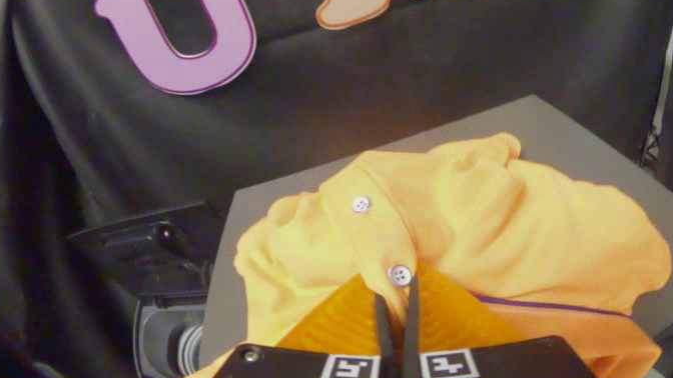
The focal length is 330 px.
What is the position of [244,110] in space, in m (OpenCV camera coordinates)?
(-0.172, -0.157, 0.572)

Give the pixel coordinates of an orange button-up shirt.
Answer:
(513, 231)

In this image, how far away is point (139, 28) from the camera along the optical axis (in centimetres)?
44.3

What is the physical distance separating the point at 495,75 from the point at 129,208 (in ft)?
2.848

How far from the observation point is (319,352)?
3.20 inches

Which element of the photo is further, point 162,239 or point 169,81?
point 169,81

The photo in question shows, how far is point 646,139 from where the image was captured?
2.115 feet

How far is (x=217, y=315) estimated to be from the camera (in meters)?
0.252

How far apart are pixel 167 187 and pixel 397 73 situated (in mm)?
583

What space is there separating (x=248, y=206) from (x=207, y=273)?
213 millimetres

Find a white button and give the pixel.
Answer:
[402,276]

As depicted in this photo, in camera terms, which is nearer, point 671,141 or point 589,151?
point 589,151

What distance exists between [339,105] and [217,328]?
455mm

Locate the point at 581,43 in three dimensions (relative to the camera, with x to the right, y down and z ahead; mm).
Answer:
(466, -310, 441)

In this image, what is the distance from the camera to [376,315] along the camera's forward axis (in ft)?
0.361

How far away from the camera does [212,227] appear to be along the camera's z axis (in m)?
0.420

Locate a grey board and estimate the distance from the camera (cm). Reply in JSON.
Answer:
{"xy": [653, 202], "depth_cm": 16.9}

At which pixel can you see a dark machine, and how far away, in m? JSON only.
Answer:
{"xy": [163, 292], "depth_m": 0.525}

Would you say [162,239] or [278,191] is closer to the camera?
[278,191]

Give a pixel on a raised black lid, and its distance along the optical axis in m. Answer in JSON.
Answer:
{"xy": [148, 248], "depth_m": 0.435}

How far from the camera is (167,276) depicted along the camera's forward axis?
49.2cm

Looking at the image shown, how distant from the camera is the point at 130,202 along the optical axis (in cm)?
68.4
